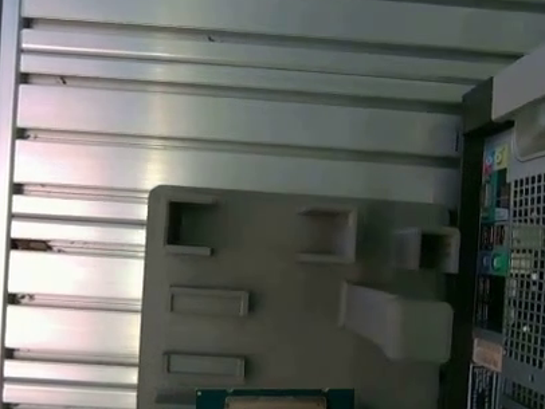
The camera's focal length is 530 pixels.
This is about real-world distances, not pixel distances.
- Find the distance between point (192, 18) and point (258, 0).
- ~4.9 cm.
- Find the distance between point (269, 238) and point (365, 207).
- ~7.3 cm.
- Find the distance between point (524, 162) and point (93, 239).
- ~28.8 cm.
